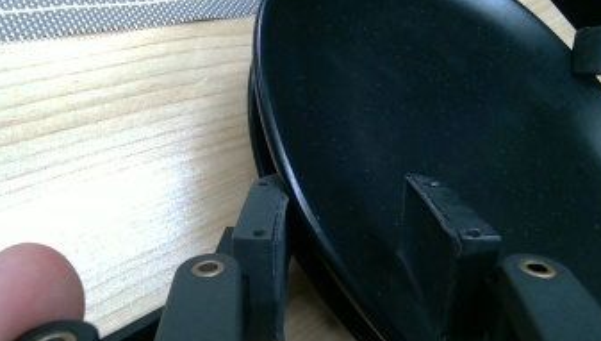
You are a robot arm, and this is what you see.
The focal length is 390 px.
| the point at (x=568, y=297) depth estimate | 5.9 cm |
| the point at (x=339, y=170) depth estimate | 13.1 cm |
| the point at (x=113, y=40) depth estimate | 15.3 cm |
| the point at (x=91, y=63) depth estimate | 14.5 cm |
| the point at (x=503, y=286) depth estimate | 6.5 cm |
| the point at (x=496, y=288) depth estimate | 6.7 cm |
